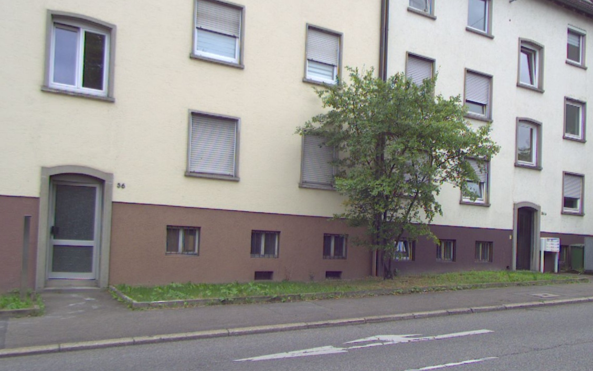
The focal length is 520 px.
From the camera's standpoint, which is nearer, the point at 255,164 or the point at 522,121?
the point at 255,164

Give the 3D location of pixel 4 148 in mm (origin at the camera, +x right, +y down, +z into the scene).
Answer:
(-6281, -734, 11546)

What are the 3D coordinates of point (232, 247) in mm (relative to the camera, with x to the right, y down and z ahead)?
(-1688, 1590, 13790)

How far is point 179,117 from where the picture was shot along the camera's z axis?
13.3m

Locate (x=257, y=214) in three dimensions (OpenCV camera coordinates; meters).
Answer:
(-1.06, 0.77, 14.18)

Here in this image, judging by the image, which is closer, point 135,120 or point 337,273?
point 135,120

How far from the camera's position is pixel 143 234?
12.7 meters

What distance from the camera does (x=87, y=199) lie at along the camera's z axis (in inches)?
491

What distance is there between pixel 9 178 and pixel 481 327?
10.1 metres

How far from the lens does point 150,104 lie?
1303 centimetres

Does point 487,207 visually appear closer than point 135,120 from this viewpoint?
No

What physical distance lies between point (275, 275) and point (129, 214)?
4185 mm

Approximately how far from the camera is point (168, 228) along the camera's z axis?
522 inches

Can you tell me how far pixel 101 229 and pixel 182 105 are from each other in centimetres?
354

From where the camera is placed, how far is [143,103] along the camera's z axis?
12932 millimetres

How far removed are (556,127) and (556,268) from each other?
5.39 m

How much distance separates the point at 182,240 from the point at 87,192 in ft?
8.21

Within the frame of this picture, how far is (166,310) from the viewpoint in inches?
357

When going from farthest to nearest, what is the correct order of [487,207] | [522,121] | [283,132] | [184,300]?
1. [522,121]
2. [487,207]
3. [283,132]
4. [184,300]

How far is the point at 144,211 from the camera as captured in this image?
12.8 metres

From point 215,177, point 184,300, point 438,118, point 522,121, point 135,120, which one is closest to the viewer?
point 184,300

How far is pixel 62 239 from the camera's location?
12.2 m

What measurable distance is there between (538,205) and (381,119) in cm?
951
